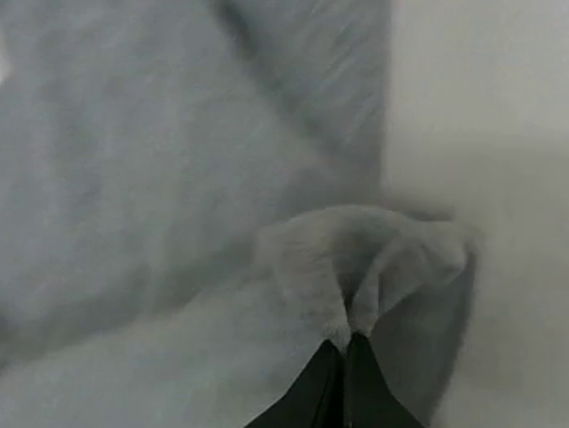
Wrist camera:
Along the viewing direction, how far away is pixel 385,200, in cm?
Roughly 17 cm from the viewpoint.
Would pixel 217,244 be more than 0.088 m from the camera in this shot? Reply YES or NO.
YES
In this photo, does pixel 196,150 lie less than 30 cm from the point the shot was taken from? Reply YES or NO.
YES
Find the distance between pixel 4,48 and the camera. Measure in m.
Pixel 4,48 sits about 0.25 m away.
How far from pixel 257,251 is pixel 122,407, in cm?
I get 8 cm.
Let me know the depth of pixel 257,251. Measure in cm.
Somewhere near 18 cm.
